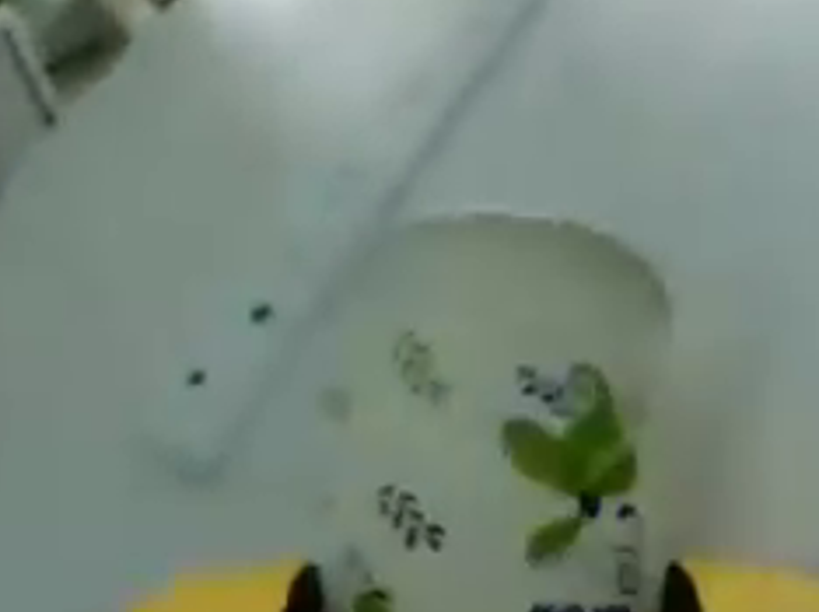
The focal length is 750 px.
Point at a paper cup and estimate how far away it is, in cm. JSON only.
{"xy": [491, 484], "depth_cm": 9.7}
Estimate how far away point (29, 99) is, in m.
1.247
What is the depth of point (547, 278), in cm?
11.1
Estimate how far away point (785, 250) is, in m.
0.164
